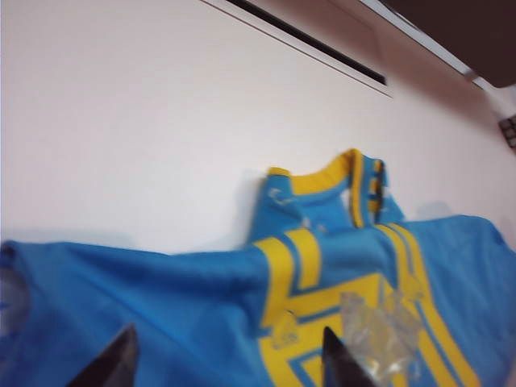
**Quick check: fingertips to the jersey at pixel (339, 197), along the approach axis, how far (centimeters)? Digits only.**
20.7

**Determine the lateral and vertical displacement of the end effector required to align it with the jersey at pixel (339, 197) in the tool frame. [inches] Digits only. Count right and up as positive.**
(2.8, -2.9)

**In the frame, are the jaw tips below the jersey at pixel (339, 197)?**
yes

